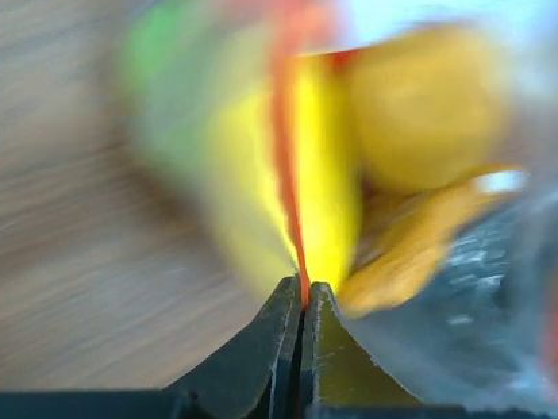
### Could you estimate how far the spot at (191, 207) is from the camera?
32.8 cm.

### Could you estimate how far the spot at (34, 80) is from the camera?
28.7 cm.

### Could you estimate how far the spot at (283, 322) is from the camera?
10.7 cm.

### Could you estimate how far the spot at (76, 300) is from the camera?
30.4 cm.

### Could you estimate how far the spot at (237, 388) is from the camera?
7.6 cm.

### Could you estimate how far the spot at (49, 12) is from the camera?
28.7 cm.

